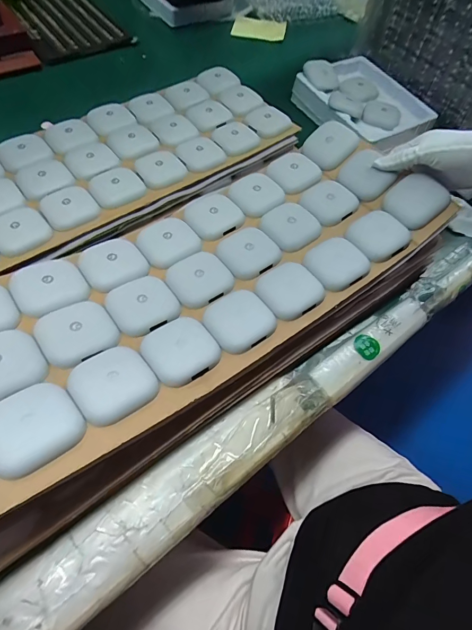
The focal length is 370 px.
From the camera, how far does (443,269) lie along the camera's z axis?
52.3cm

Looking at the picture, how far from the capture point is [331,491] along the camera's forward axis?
0.531 meters

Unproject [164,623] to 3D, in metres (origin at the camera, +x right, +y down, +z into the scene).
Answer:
(-0.087, 0.376, 0.441)

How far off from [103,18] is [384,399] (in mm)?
1944

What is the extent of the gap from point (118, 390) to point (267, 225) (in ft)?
0.867

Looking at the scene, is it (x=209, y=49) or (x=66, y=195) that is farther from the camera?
(x=209, y=49)

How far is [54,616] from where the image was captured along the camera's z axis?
0.992 ft

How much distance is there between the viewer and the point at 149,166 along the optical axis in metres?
0.514

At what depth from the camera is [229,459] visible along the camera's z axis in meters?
0.372

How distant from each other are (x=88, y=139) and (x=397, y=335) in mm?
514

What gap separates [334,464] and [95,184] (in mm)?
525

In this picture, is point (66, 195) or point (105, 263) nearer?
point (105, 263)

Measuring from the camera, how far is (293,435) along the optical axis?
1.314ft

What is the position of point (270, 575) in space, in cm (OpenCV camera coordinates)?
(4.5, 34.0, 47.3)

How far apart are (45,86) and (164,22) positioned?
330 mm

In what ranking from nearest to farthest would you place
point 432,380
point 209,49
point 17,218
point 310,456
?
point 17,218, point 310,456, point 209,49, point 432,380

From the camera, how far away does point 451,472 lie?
1.947 metres

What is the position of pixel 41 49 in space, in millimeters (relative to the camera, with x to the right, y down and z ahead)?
(-389, -532, 747)

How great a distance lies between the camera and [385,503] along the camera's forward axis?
47.7 centimetres

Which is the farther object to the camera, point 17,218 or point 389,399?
point 389,399

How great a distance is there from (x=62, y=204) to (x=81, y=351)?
0.232 meters

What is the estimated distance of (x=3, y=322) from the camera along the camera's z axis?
342 mm

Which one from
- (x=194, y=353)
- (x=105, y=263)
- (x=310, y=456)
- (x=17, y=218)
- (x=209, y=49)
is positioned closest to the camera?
(x=194, y=353)
